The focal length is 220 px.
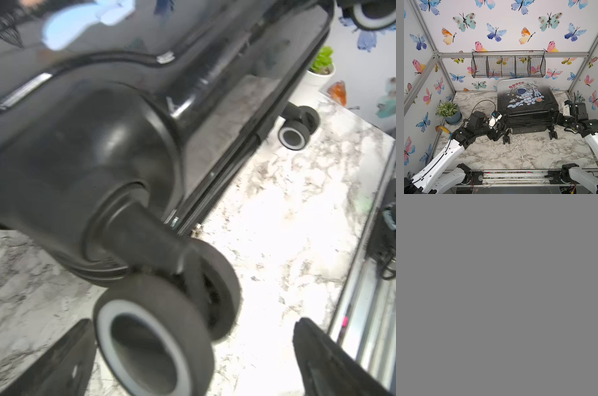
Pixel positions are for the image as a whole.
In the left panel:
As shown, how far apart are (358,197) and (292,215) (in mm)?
164

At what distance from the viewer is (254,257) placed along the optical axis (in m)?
0.35

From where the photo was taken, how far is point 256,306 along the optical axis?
0.32m

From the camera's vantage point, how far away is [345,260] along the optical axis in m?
0.38

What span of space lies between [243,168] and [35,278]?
36.2cm

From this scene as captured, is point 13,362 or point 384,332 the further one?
point 384,332

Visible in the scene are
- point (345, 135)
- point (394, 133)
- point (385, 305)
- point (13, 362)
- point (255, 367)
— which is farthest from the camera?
point (394, 133)

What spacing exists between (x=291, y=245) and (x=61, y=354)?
0.36 metres

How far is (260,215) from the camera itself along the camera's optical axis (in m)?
0.39

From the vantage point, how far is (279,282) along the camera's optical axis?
342 mm

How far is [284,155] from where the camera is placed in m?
0.46

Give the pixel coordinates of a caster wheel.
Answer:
[154,339]

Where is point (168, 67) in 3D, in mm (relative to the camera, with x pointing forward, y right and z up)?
(110, -15, 60)

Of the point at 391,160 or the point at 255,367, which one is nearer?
the point at 255,367

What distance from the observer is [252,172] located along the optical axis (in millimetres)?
427

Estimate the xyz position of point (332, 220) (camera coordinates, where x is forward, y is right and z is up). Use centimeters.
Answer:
(41.6, 24.6, -3.9)

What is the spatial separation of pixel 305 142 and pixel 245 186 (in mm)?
120

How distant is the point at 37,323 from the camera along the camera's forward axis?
10.09 inches
